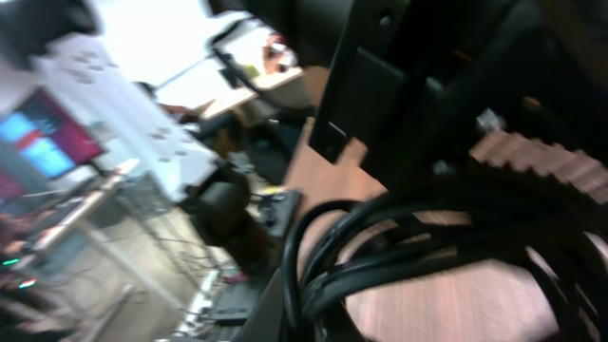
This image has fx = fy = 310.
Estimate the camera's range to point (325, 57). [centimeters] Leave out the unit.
11.7
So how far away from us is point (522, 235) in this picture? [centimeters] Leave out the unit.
8.2
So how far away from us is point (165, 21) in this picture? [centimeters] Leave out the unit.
238.8
